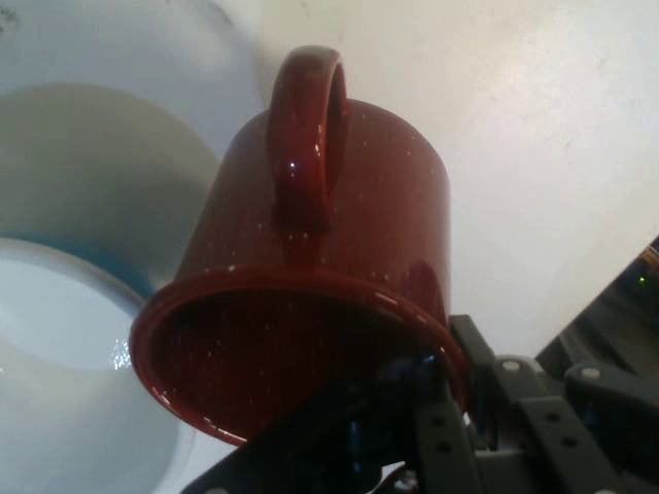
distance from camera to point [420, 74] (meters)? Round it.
0.28 m
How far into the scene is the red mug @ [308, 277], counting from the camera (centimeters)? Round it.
13 cm
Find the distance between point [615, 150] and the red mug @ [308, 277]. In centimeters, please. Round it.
23 cm
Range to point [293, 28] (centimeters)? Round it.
27 cm
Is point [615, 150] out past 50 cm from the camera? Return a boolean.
false
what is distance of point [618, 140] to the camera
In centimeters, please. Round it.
30 cm
